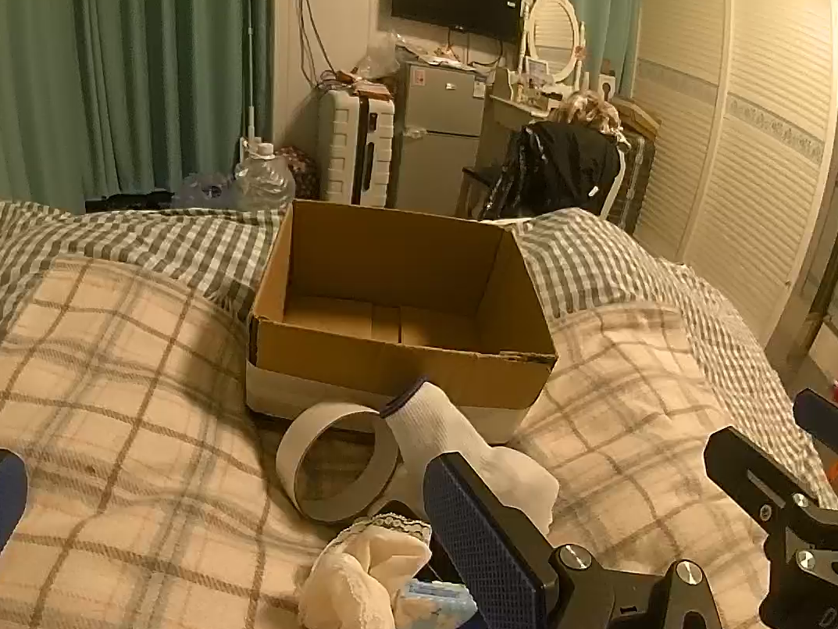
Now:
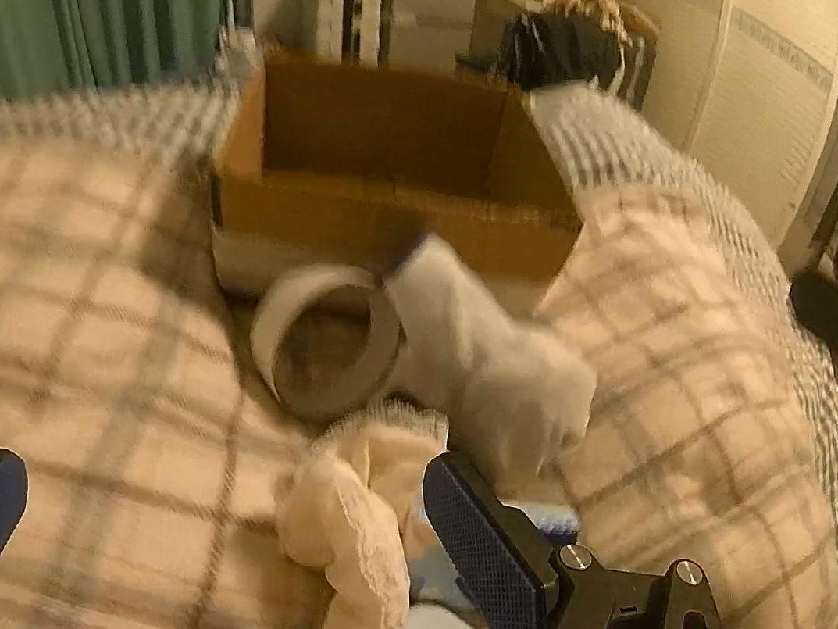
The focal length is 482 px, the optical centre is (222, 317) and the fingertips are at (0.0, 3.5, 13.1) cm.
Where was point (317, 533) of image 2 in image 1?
[328, 609]
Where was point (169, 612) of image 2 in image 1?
out of view
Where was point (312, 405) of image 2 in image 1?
[324, 513]
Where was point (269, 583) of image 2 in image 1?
out of view
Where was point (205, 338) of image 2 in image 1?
[238, 456]
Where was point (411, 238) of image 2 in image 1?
[409, 376]
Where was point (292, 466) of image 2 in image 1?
[309, 559]
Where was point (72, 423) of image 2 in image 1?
[133, 519]
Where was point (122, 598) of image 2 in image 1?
out of view
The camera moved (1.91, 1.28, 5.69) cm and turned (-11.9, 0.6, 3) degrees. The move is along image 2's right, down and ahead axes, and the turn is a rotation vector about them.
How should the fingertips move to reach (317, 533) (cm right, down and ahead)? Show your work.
In image 1: (328, 609)
Lens distortion: too large to triangulate
Depth by eye: about 15.5 cm
Right of the camera: about 3.3 cm
Down from the camera: about 7.6 cm
Offset = (right, down, depth) - fingertips = (3.3, 7.6, 15.5) - (0.0, 3.5, 13.1) = (3.3, 4.1, 2.4) cm
Would closing now pinch that exact spot? no
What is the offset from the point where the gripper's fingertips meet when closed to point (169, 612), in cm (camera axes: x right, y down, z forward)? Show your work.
In image 1: out of view, so can't triangulate
Depth by eye: about 14.0 cm
Right of the camera: about -1.8 cm
Down from the camera: about 10.0 cm
Offset = (right, down, depth) - fingertips = (-1.8, 10.0, 14.0) - (0.0, 3.5, 13.1) = (-1.8, 6.5, 0.9) cm
Would closing now pinch that exact spot? no
